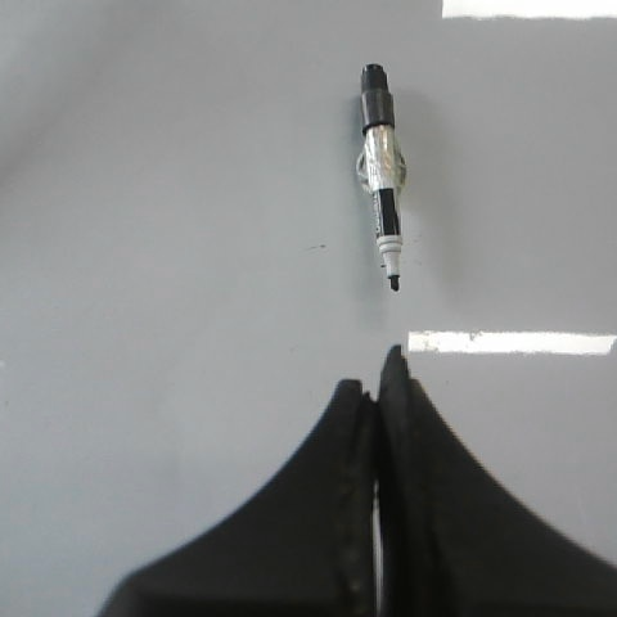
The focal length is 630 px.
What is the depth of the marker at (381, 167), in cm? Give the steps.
Real size ≈ 11.2 cm
Edges: (381, 67), (381, 256)
Apparent size = 256 - 67 = 189 px
Distance = focal length * real size / apparent size = 630 * 11.2 / 189 = 37.3 cm
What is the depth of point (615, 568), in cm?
6.5
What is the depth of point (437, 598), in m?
0.06
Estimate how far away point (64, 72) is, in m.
0.40
